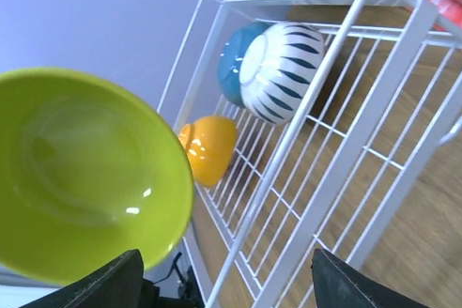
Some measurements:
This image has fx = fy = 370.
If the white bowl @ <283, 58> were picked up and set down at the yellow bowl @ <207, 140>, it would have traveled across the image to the left.
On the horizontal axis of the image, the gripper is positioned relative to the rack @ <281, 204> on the left.
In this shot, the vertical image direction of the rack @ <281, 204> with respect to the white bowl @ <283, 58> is down.
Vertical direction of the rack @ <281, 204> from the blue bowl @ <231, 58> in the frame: down
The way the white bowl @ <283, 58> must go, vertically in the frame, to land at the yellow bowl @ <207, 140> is down.
